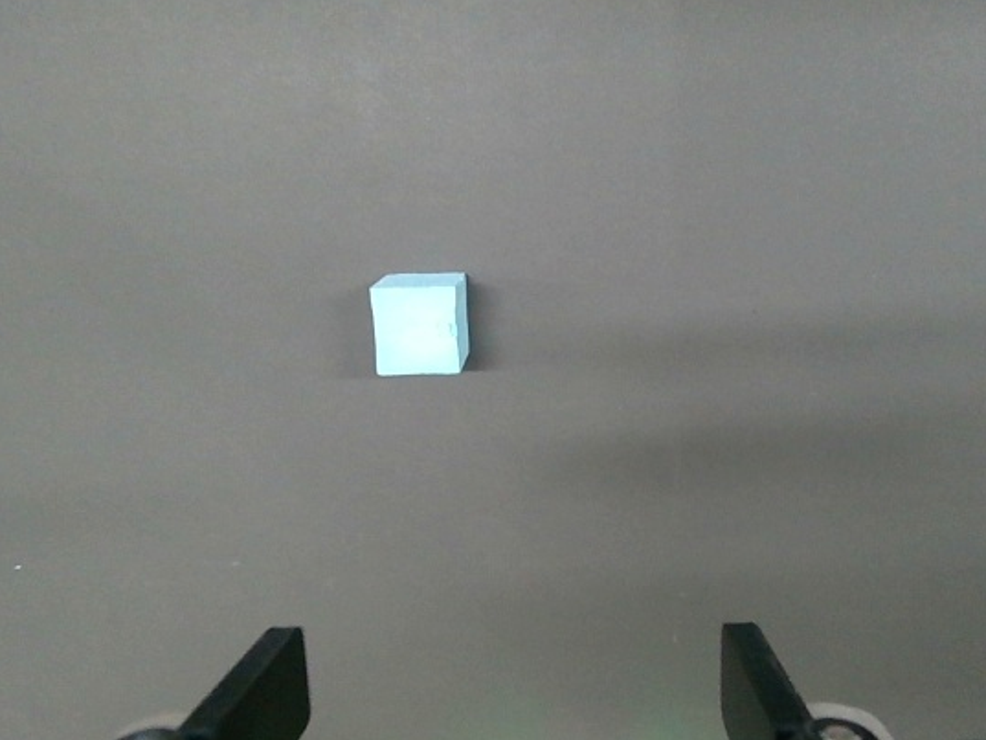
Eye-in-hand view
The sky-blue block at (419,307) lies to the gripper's left.
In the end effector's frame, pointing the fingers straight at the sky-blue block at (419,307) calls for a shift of 0.09 metres to the left and 0.10 metres up.
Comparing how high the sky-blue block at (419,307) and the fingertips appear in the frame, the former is higher.
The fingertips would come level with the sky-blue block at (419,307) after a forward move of 0.33 metres.
